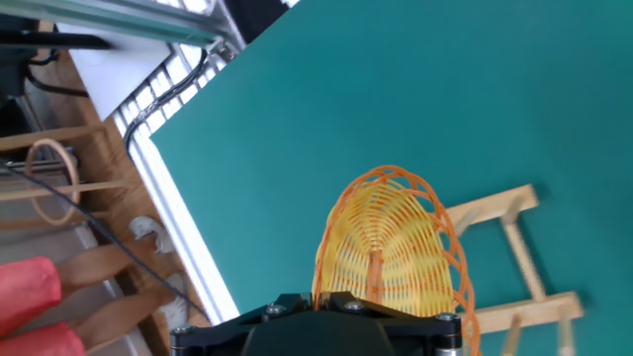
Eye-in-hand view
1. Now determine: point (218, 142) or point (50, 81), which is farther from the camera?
point (50, 81)
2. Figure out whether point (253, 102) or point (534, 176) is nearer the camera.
point (534, 176)
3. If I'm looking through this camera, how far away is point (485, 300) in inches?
18.7 in
